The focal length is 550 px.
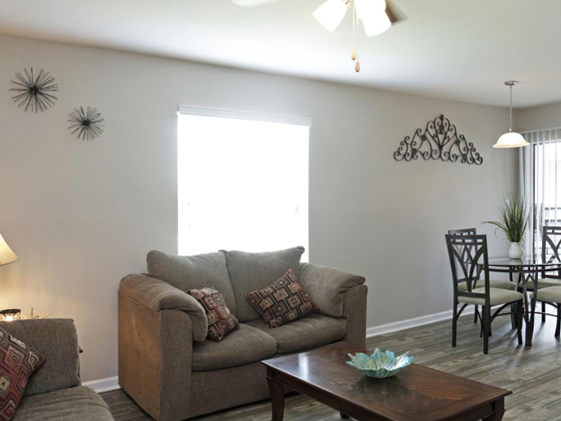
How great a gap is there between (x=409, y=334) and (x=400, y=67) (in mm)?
2655

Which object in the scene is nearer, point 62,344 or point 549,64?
point 62,344

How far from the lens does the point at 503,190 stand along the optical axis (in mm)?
6855

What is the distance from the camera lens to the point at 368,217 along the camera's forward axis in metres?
5.62

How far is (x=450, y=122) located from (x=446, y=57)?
2.04 meters

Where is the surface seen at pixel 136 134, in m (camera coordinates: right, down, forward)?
(-1.10, -0.60, 4.41)

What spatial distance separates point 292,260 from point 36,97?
2.31 metres

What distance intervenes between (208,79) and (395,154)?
7.21ft

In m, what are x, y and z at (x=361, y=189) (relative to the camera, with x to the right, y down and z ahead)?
(0.83, -0.22, 5.56)

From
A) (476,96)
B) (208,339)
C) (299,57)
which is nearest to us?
(208,339)

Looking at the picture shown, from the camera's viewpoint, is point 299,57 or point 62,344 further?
point 299,57

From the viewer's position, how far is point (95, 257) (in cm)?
425

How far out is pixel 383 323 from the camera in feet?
18.6

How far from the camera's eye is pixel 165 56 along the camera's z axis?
4.48m

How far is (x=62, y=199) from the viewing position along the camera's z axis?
415 cm

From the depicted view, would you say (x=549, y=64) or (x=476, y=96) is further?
(x=476, y=96)

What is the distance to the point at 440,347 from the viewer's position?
4978mm

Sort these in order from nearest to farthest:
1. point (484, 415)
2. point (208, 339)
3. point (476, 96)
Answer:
point (484, 415)
point (208, 339)
point (476, 96)

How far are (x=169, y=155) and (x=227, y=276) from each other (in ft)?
3.54

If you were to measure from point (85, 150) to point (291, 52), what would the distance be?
1.71 meters

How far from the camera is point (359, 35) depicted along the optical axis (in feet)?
12.4

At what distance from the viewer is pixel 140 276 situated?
4232mm

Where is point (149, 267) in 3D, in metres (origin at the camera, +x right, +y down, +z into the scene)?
(-0.97, 0.43, 4.29)
